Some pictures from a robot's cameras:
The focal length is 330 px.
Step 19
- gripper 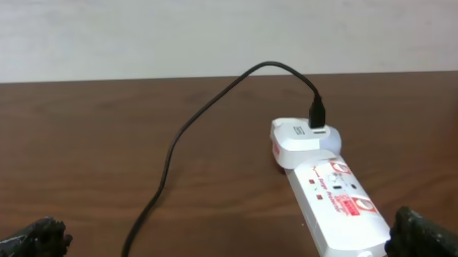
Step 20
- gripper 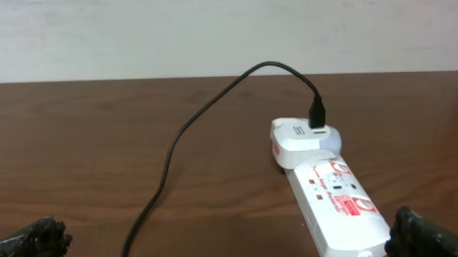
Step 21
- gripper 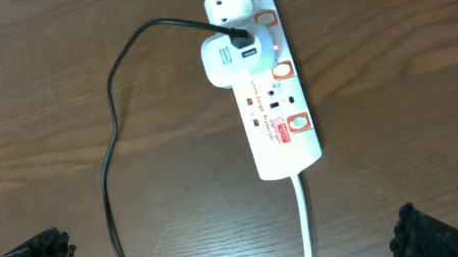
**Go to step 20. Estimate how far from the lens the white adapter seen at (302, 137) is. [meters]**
0.342 m

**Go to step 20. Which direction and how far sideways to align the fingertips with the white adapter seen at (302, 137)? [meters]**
0.086 m right

